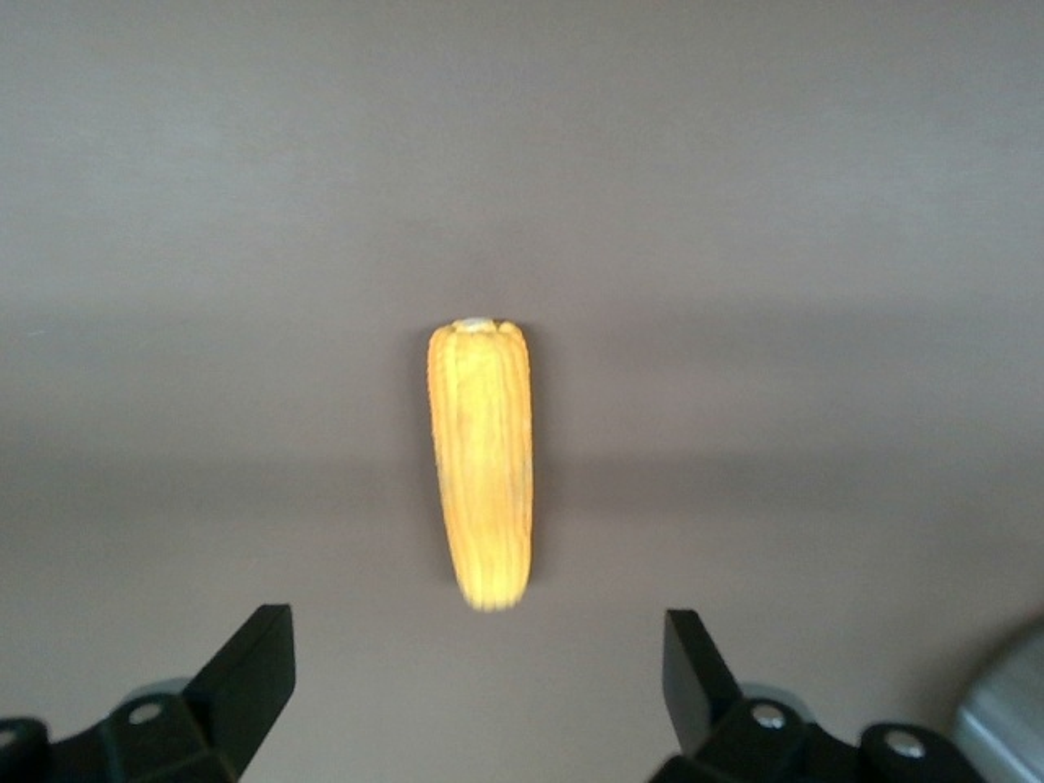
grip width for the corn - 4.9 centimetres
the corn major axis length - 15.8 centimetres
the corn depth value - 31.1 centimetres
